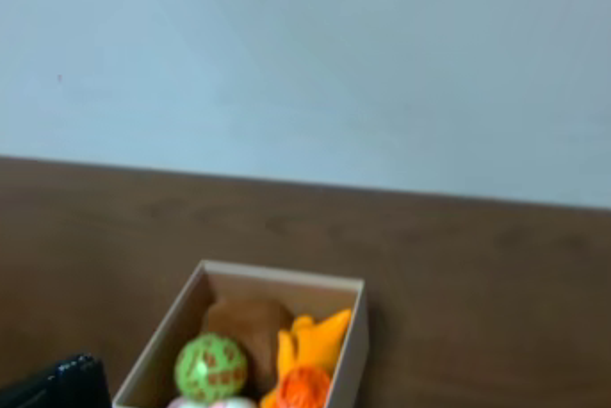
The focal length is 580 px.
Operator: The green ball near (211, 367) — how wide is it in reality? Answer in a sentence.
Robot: I'd estimate 6.4 centimeters.
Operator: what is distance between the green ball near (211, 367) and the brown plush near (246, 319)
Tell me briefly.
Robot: approx 7.2 centimeters
